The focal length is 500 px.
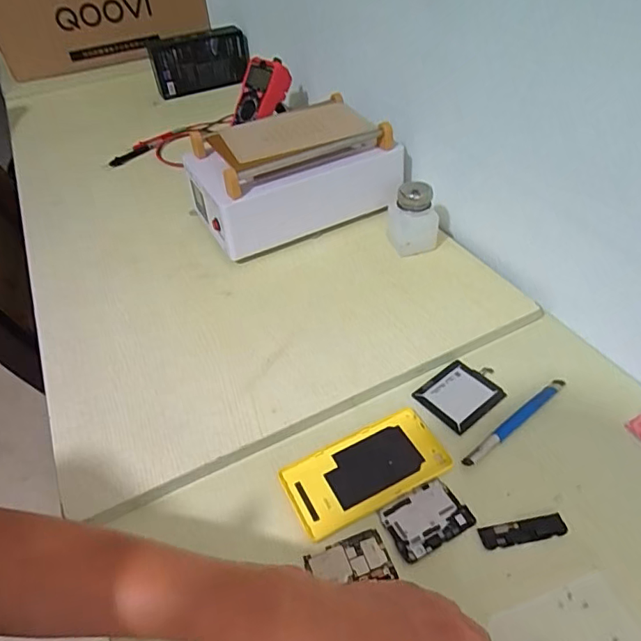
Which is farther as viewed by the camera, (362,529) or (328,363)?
(328,363)

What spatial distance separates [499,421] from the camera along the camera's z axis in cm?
45.3

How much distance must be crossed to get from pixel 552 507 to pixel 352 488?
16.0cm

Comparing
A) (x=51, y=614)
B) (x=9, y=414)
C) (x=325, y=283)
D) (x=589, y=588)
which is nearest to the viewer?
(x=51, y=614)

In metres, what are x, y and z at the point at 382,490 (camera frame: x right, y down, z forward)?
(0.051, 0.142, 0.418)

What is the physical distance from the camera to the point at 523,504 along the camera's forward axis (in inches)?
15.85

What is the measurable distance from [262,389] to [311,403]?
52 millimetres

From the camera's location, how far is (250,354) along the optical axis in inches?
20.80

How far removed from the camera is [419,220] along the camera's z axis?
1.926 ft

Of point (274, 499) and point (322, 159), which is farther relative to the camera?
point (322, 159)

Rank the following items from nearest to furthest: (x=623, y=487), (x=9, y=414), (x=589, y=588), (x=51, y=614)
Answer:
(x=51, y=614) → (x=589, y=588) → (x=623, y=487) → (x=9, y=414)

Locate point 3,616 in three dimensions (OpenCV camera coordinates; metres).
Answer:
(-0.180, 0.168, 0.284)

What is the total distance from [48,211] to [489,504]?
1292 millimetres

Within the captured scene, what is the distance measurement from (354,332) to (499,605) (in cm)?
28.0

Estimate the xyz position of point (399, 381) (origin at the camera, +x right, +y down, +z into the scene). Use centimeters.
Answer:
(7.8, 6.0, 49.3)

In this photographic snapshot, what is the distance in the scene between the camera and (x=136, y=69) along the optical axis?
1411 mm

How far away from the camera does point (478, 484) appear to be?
1.361 feet

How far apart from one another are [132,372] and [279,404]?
0.589 ft

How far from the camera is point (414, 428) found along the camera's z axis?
0.46m

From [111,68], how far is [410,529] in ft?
5.03

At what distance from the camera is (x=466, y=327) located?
52.1 cm

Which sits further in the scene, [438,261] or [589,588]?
[438,261]

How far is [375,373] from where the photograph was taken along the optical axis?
1.619ft
